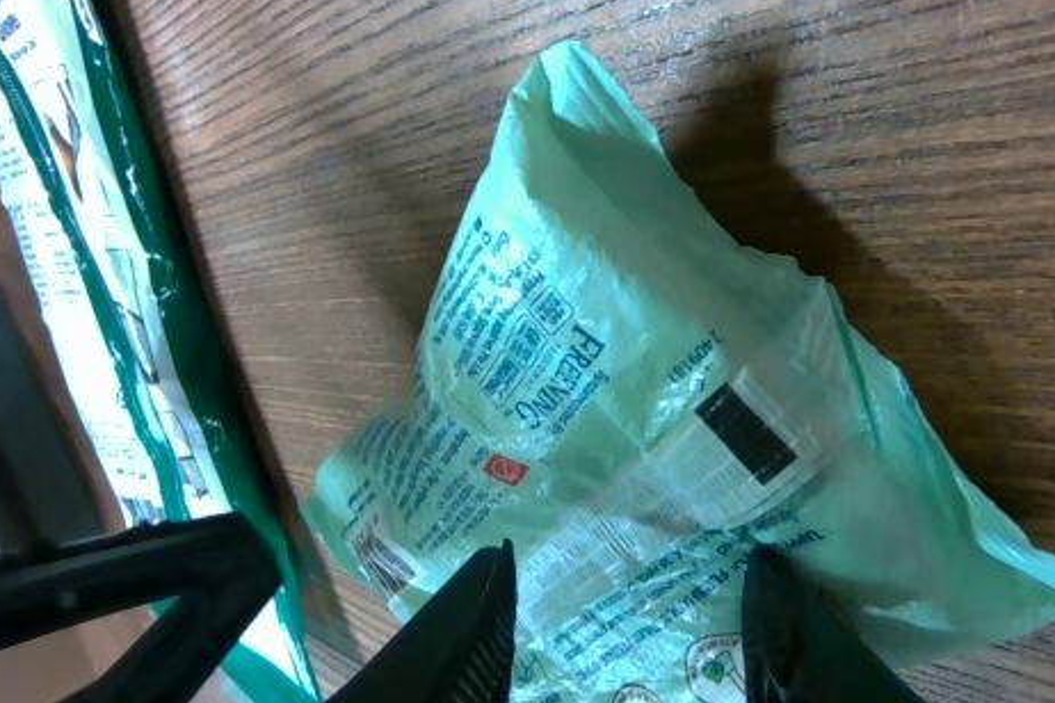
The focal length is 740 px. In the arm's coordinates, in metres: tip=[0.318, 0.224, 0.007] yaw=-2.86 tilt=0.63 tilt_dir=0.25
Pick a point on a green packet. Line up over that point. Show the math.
Green packet: pixel (656, 418)
Where the gripper would land: (639, 573)
Gap right in the image ≈ 0.003 m
Gap up in the image ≈ 0.024 m
Image right, in the arm's axes = (cos(yaw), sin(yaw)) = (cos(-2.86), sin(-2.86)) = (-0.961, -0.278)
Image up, in the arm's axes = (-sin(yaw), cos(yaw)) = (0.278, -0.961)
Move = gap right * image right + gap up * image up = 0.003 * (-0.961, -0.278) + 0.024 * (0.278, -0.961) = (0.004, -0.024) m
Goal = tip + move = (0.318, 0.224) + (0.004, -0.024) = (0.322, 0.200) m
Length of the move = sqrt(0.004^2 + (-0.024)^2) = 0.024 m
Lined up already (within 0.02 m)? 0.024 >= 0.02, so no
